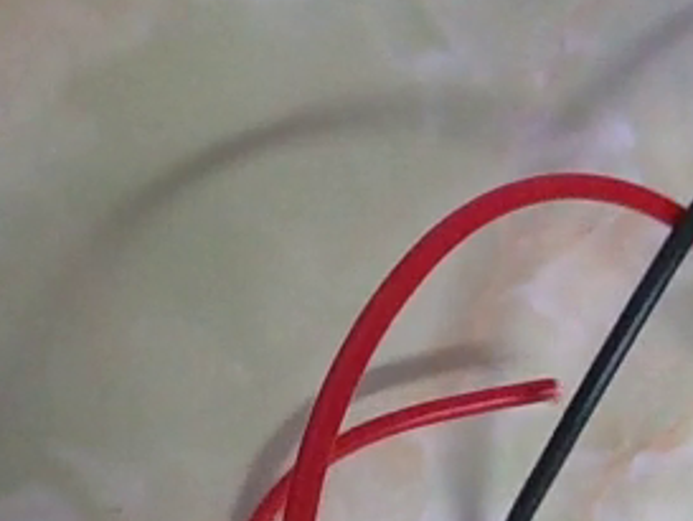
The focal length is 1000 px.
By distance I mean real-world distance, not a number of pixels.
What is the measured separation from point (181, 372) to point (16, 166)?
0.039 metres

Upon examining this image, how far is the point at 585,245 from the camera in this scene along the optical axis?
16.1 centimetres

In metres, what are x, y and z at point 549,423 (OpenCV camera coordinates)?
(0.031, 0.025, 0.154)

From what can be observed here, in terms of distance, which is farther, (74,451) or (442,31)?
(442,31)

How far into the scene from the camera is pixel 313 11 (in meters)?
0.160

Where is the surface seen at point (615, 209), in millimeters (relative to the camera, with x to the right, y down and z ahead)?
(42, -8, 163)

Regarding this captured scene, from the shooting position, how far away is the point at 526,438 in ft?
0.500

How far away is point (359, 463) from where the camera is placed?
5.78 inches

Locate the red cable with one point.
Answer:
(602, 189)

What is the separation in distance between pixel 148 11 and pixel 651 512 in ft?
0.356

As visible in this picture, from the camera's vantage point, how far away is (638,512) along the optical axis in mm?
153

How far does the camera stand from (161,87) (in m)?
0.153

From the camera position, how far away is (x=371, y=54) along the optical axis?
0.161 m

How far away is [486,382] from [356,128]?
4.4 centimetres

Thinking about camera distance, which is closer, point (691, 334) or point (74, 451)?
point (74, 451)

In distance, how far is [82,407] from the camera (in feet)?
0.463

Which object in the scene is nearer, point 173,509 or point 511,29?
point 173,509

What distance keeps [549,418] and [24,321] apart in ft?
0.263
